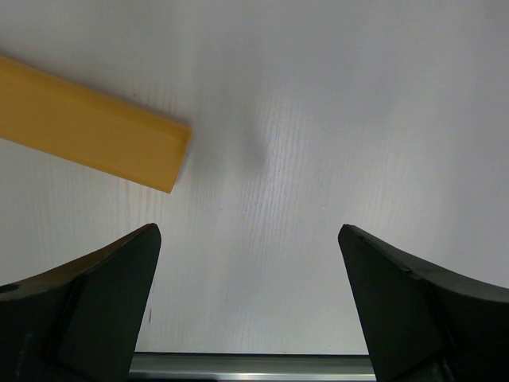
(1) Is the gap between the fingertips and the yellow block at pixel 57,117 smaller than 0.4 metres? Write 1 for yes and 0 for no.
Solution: 1
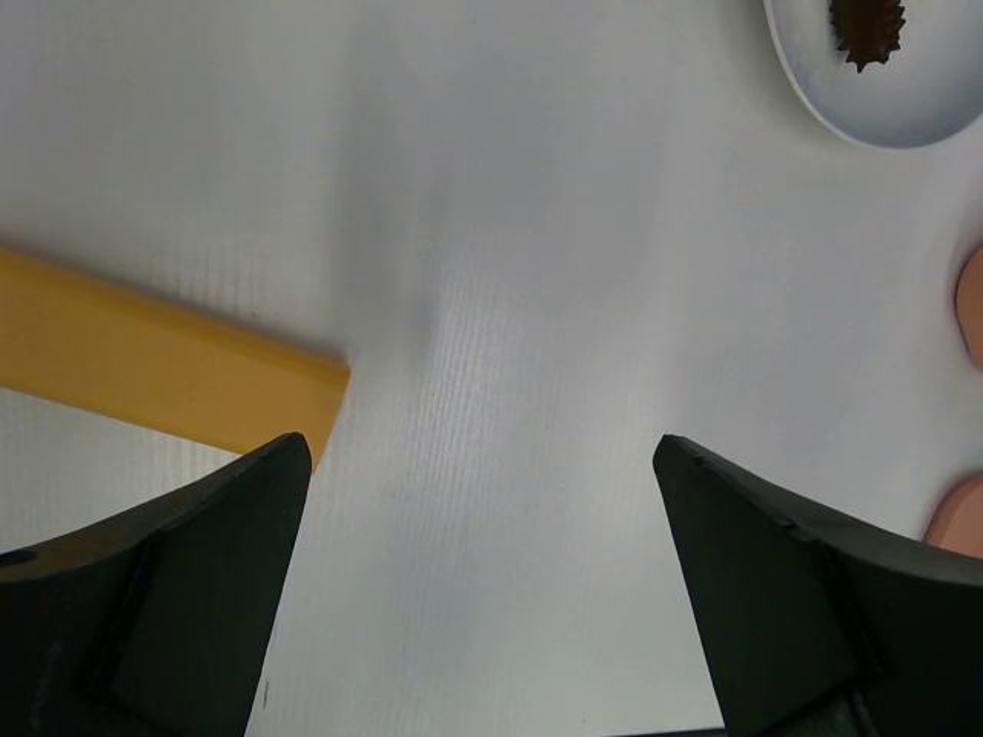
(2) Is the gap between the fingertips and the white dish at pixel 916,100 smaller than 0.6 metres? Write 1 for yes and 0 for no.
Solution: 1
